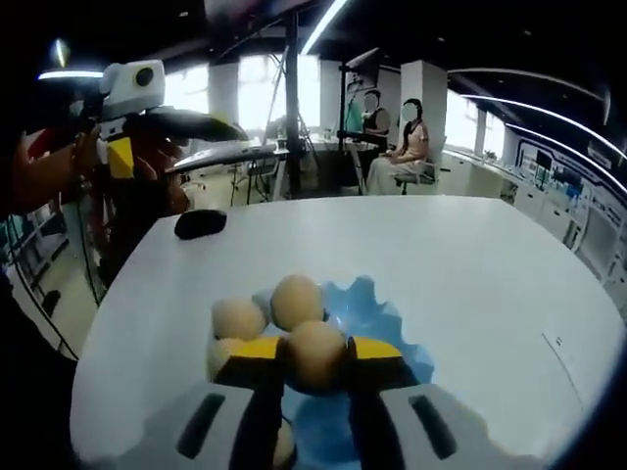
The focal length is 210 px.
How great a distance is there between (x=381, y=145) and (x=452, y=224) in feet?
6.40

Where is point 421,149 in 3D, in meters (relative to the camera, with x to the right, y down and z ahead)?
(1.031, -0.901, 1.688)

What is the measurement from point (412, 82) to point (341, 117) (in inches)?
119.88

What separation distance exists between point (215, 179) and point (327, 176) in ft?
8.45

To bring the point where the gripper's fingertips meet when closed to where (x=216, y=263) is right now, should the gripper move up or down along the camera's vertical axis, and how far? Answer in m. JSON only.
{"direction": "up", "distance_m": 0.025}

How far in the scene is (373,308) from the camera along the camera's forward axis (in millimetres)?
165

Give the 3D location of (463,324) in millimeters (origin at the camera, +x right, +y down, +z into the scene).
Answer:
(158, 89, 166)

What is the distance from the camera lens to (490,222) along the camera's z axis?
39.1 cm

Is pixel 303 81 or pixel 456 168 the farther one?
pixel 303 81

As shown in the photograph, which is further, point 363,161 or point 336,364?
point 363,161

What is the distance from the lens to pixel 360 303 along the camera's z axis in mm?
176

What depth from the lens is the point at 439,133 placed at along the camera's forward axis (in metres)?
3.24

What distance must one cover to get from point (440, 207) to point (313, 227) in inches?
13.58

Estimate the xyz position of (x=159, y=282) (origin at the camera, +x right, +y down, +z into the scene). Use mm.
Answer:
(-209, 55, 211)

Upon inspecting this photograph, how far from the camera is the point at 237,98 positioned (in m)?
3.16

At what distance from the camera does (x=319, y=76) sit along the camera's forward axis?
3262 millimetres

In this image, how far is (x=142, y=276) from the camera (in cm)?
21.7

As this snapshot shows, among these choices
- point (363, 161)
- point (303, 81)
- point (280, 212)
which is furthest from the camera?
point (303, 81)

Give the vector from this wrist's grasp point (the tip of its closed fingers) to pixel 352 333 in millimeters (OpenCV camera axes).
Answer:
(16, 14, 15)

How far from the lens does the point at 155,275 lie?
0.22m

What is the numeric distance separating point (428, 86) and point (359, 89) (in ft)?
9.39

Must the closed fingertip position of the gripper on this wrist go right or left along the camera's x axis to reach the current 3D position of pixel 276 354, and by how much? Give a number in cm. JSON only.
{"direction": "left", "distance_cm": 3.0}

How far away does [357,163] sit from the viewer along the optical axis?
1913mm

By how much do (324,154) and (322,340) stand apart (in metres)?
2.03

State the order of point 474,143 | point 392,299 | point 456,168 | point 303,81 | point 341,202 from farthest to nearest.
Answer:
point 474,143, point 303,81, point 456,168, point 341,202, point 392,299

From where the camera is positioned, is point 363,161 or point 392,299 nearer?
point 392,299

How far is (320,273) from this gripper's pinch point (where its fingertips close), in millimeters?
116
